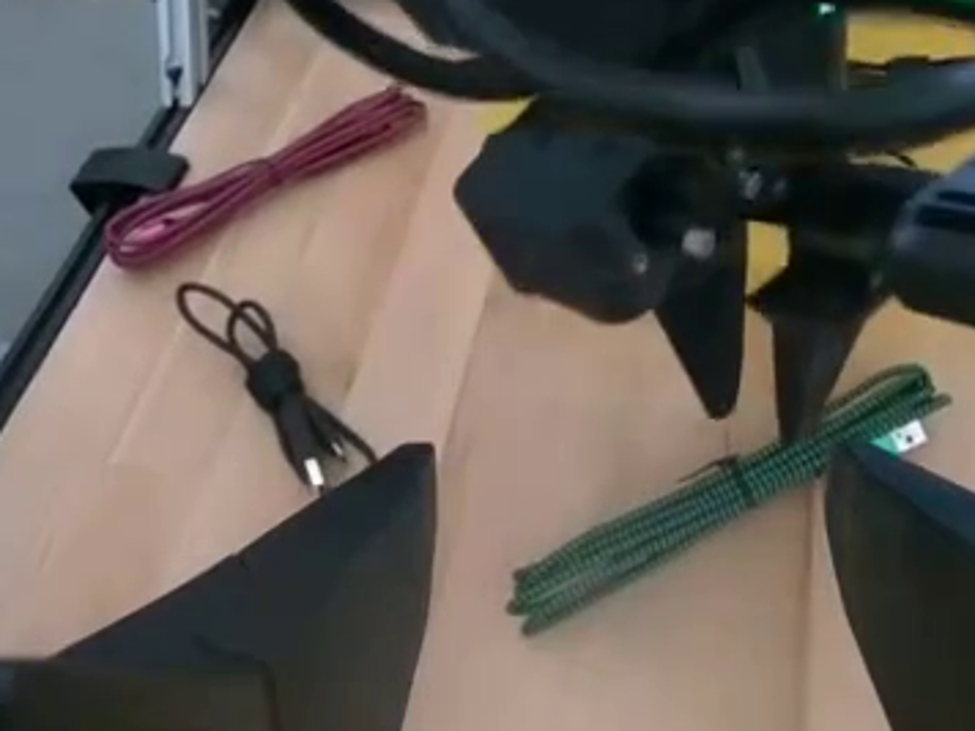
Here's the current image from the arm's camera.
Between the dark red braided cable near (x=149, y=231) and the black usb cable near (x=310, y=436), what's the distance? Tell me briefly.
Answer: Around 15.2 centimeters, point to point.
